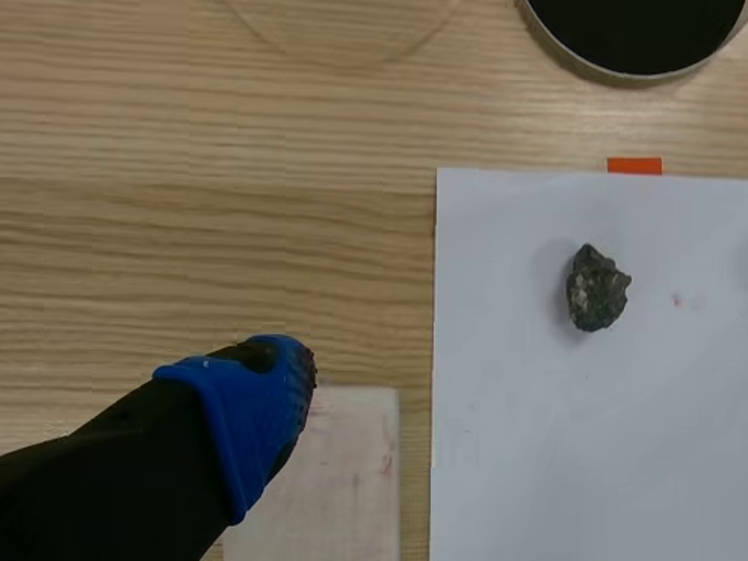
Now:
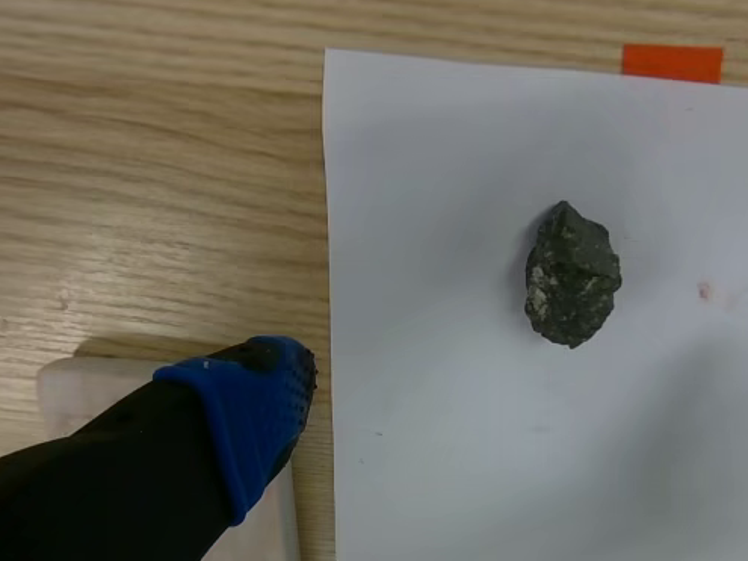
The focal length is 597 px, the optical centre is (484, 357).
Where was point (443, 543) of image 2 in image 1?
[517, 529]
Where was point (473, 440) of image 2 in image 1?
[537, 429]
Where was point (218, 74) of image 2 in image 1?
[371, 185]
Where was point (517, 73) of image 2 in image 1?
[550, 176]
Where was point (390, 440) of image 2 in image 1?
[475, 436]
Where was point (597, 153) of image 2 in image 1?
[600, 218]
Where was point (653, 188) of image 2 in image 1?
[636, 236]
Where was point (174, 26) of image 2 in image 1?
[347, 160]
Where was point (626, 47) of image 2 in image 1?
[608, 159]
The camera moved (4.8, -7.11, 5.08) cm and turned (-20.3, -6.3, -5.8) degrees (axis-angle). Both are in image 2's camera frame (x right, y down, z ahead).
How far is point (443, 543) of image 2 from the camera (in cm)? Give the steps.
Same point in image 1: (517, 529)
Lens distortion: small
Without the rotation = (517, 529) rotated by (20.3, 6.3, 5.8) degrees = (575, 319)
Shift in y = 319 - 543 = -224 px
Pixels from centre = 319 - 357 = -38 px
Depth = (focal length × move down - pixels from centre × move ahead) / shift = (597 × (-7.11) - (-38) × 5.08) / (-224) = (-4244.67 - (-193.04)) / (-224) = -4051.63 / (-224) = 18.1 cm
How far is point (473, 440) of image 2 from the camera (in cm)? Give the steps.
Same point in image 1: (537, 429)
Lens distortion: small
Without the rotation = (537, 429) rotated by (20.3, 6.3, 5.8) degrees = (610, 223)
Shift in y = 223 - 440 = -217 px
Pixels from centre = 223 - 357 = -134 px
Depth = (focal length × move down - pixels from centre × move ahead) / shift = (597 × (-7.11) - (-134) × 5.08) / (-217) = (-4244.67 - (-680.72)) / (-217) = -3563.95 / (-217) = 16.4 cm
